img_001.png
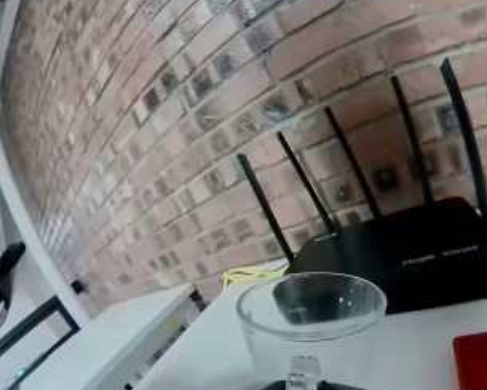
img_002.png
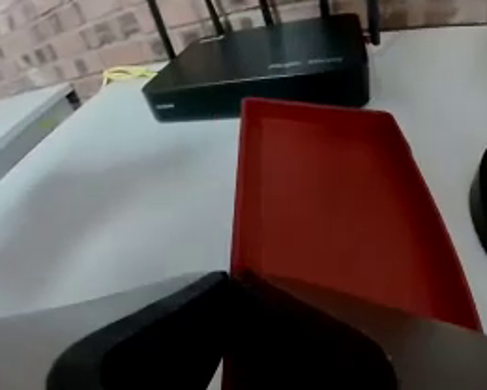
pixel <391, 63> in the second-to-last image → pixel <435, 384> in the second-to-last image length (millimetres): 412
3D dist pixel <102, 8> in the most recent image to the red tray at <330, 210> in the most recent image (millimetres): 606
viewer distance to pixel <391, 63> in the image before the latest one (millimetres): 316
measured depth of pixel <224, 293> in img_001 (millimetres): 501
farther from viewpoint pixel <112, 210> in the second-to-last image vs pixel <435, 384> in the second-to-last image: pixel <112, 210> in the second-to-last image
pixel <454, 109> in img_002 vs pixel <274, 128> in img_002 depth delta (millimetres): 44
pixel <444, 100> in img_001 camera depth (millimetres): 284
